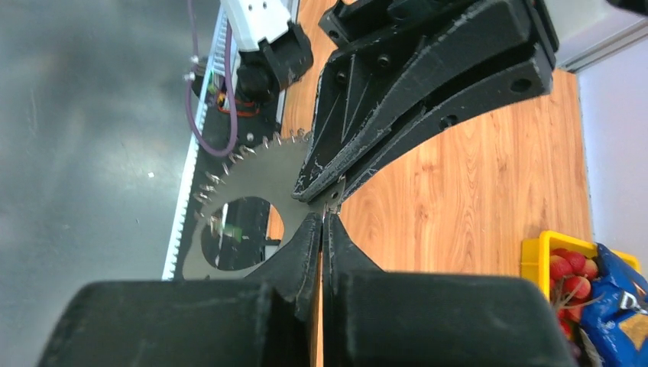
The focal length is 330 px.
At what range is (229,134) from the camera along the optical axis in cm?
50.4

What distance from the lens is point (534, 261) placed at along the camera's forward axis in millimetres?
597

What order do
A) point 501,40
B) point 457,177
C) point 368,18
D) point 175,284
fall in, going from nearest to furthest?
1. point 175,284
2. point 501,40
3. point 368,18
4. point 457,177

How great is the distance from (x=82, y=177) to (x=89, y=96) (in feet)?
0.38

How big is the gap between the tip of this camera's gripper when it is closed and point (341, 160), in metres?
0.03

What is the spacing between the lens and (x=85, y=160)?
437 millimetres

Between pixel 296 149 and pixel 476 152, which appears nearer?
pixel 296 149

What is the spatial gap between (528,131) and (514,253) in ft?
0.90

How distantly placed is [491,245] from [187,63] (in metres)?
0.62

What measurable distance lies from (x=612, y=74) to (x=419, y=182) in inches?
22.61

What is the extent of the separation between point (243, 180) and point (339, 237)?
150 millimetres

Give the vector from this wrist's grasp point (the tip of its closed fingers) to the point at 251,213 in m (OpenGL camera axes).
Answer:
(-0.097, -0.030, -0.343)

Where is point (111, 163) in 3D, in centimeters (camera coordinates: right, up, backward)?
(-28.7, 2.5, -44.6)

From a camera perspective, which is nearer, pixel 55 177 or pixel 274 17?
pixel 274 17

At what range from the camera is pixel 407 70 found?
0.13 m

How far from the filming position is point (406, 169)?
59.7 cm

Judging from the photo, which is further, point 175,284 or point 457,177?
point 457,177

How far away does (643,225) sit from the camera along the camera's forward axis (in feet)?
2.12

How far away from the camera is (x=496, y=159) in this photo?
66.8 centimetres

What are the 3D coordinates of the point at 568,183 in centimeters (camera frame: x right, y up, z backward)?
(55.0, -0.3, -72.2)

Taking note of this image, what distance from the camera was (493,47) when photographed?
12.2 centimetres

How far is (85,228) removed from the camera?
0.42m

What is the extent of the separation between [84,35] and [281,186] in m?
0.47

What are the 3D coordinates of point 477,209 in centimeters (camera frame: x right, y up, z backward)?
(30.3, -5.3, -62.9)

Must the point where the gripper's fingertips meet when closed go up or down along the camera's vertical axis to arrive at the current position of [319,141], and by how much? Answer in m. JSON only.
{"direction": "up", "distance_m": 0.040}

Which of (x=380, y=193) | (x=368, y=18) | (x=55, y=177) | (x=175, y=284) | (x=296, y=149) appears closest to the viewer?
(x=175, y=284)

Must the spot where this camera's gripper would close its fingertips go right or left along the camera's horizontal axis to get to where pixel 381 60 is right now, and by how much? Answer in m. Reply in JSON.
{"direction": "right", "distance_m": 0.035}
